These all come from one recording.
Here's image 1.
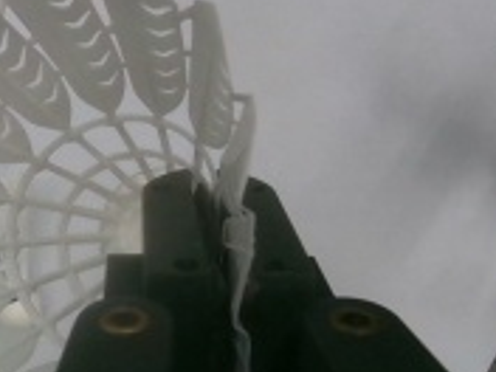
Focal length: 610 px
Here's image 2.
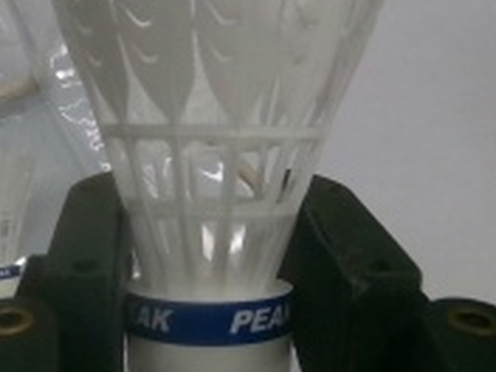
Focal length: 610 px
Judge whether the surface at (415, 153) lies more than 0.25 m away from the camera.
yes
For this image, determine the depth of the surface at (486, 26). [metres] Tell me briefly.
0.563 m or so.
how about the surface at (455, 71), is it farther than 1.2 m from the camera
no
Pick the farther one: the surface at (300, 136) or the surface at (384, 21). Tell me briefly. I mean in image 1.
The surface at (384, 21), by depth.
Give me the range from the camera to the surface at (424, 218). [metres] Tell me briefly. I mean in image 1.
0.448 m.
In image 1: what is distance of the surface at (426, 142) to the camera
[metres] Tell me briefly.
Roughly 0.471 m from the viewpoint.
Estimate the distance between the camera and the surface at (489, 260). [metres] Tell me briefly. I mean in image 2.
0.452 m from the camera.
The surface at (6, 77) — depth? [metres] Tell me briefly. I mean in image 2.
That's 0.368 m.
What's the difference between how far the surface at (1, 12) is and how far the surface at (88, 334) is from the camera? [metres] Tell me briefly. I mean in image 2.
Around 0.315 m, I think.
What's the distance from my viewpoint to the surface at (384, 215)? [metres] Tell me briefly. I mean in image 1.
The camera is 0.437 m from the surface at (384, 215).
